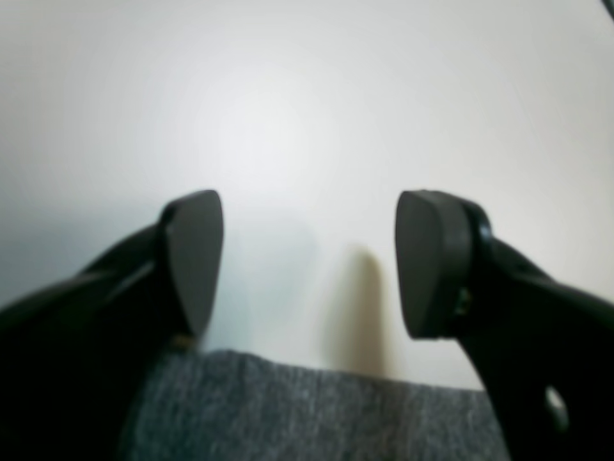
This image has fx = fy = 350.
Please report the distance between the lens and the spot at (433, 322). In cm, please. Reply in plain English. The camera is separated from the spot at (433, 322) by 8.5 cm.
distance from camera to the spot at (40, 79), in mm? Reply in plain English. The distance from the camera to the spot at (40, 79) is 131 mm.
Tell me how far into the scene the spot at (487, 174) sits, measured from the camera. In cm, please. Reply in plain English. The camera sees the spot at (487, 174) at a depth of 17.0 cm.
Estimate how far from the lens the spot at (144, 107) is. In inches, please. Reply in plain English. From the viewpoint of this photo, the spot at (144, 107) is 5.4 in away.
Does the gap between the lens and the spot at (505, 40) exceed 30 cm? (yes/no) no
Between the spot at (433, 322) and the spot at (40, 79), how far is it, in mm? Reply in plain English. The vector from the spot at (40, 79) to the spot at (433, 322) has a length of 159 mm.
